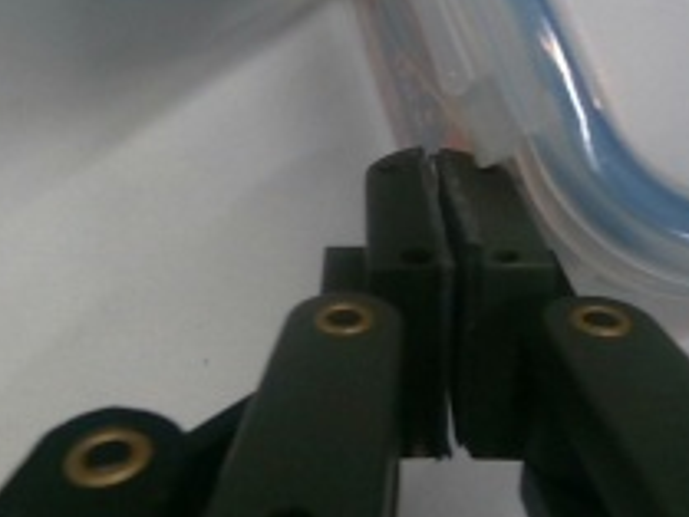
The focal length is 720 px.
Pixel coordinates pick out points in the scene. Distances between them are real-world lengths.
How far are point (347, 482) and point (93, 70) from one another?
4.59 inches

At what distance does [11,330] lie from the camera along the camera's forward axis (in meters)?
0.12

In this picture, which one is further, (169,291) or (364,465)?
(169,291)

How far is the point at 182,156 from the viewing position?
5.54 inches

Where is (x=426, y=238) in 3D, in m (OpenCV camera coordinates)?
(0.011, -0.003, 0.090)

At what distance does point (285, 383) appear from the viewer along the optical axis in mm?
69

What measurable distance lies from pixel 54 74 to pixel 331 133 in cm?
5.6

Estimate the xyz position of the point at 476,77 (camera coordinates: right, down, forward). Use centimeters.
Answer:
(1.9, -2.6, 10.0)

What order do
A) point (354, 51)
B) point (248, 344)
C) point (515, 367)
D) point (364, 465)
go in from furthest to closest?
point (354, 51), point (248, 344), point (515, 367), point (364, 465)

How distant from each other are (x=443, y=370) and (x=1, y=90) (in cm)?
10.6

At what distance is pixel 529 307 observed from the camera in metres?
0.08

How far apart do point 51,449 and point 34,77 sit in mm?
102

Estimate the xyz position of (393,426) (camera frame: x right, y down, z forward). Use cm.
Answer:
(0.4, 1.5, 6.4)

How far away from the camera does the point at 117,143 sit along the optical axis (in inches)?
5.51

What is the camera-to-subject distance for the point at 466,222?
92 mm

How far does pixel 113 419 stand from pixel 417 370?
3.6 cm

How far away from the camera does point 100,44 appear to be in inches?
5.85

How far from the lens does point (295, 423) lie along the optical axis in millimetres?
63

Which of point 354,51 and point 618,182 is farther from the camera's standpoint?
point 354,51

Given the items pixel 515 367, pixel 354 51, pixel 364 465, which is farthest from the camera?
pixel 354 51

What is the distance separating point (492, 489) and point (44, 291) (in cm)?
8.4

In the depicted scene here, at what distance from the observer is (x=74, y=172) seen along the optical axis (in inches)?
5.37
